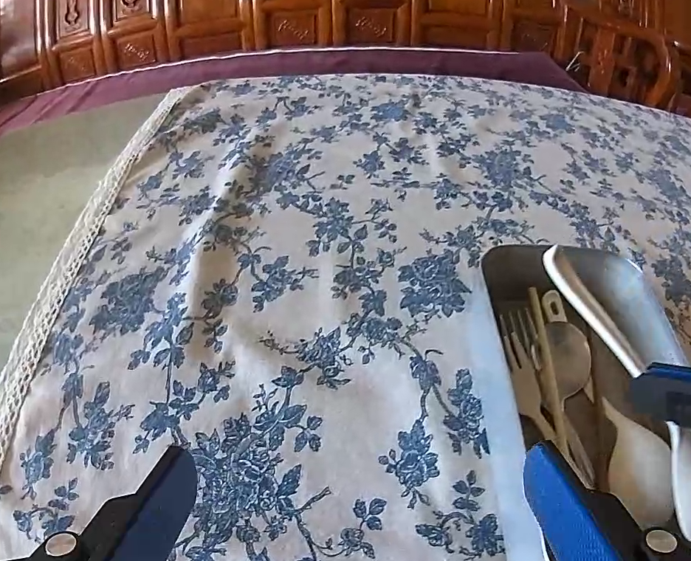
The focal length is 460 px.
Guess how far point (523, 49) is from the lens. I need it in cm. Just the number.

117.0

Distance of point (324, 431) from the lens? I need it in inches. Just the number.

9.7

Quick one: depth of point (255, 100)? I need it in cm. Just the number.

58.4

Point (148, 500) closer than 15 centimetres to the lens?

Yep

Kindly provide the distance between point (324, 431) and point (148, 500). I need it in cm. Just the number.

16.9

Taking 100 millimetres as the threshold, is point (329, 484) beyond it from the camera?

Yep

